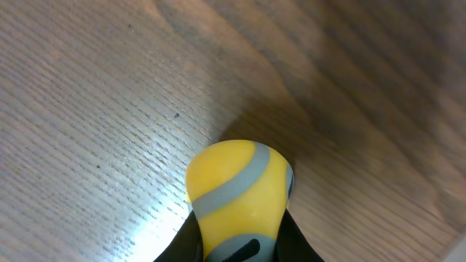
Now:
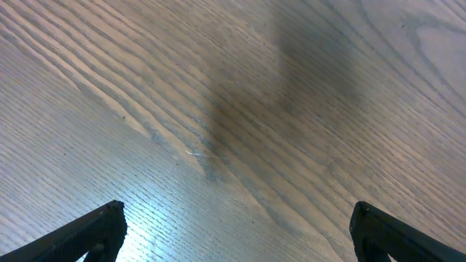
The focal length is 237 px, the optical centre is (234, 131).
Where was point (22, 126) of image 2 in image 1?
out of view
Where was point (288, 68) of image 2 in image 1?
out of view
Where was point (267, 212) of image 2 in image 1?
[163, 14]
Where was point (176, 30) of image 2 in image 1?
out of view
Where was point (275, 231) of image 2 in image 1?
[177, 50]
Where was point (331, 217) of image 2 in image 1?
[287, 30]
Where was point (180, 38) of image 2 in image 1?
out of view
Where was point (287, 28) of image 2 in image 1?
out of view
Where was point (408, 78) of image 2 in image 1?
out of view
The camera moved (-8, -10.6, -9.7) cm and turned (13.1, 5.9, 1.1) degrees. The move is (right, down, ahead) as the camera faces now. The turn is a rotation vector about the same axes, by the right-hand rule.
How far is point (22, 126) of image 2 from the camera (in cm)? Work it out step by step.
Same point in image 1: out of view, so can't triangulate
Depth ≈ 20.9 cm
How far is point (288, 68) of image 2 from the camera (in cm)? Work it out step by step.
Same point in image 1: out of view, so can't triangulate
Depth ≈ 24.0 cm
